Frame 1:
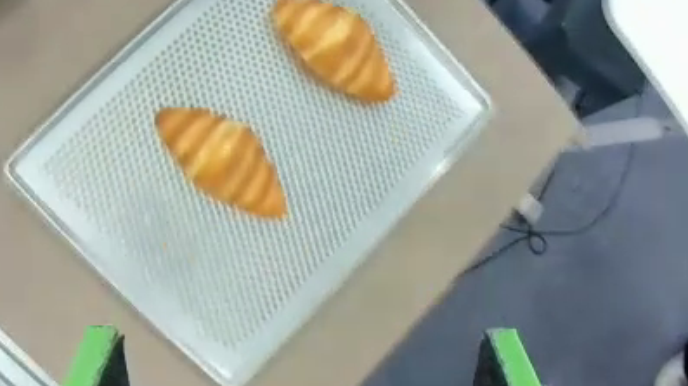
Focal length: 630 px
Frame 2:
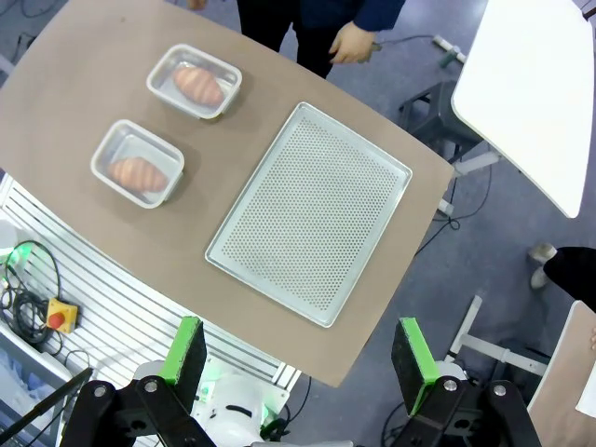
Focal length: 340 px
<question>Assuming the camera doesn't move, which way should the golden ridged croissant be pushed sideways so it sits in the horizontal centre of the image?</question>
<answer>Right.</answer>
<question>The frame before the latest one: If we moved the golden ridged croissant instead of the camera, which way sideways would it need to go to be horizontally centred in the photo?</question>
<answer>Right.</answer>
